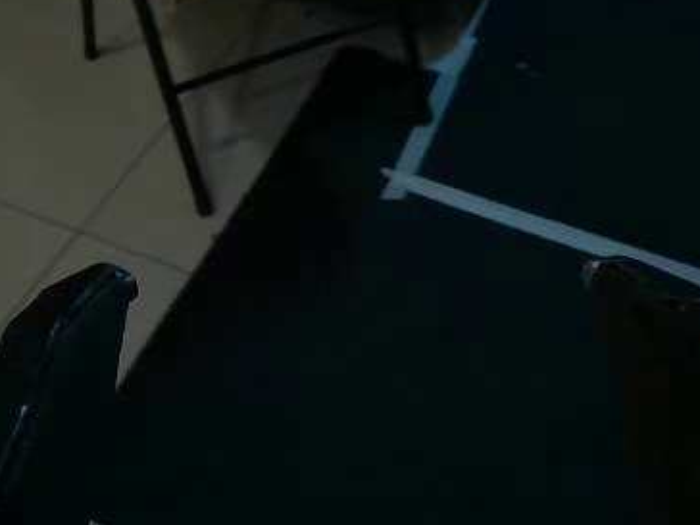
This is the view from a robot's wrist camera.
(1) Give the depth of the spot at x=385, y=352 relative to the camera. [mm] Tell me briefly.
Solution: The distance between the lens and the spot at x=385, y=352 is 978 millimeters.
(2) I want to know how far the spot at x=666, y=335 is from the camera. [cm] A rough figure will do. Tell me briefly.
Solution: Seen from the camera, the spot at x=666, y=335 lies at a depth of 9 centimeters.
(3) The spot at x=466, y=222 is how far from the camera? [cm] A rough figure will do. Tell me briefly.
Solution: From where the picture was taken, the spot at x=466, y=222 is about 112 centimeters away.
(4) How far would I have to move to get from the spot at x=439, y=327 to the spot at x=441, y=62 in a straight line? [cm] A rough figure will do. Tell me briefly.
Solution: Going straight from the spot at x=439, y=327 to the spot at x=441, y=62 covers 55 centimeters.
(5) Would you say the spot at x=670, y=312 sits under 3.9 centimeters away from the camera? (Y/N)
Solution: N
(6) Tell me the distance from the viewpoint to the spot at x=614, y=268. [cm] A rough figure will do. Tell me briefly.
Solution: The spot at x=614, y=268 lies at roughly 10 centimeters from the camera.
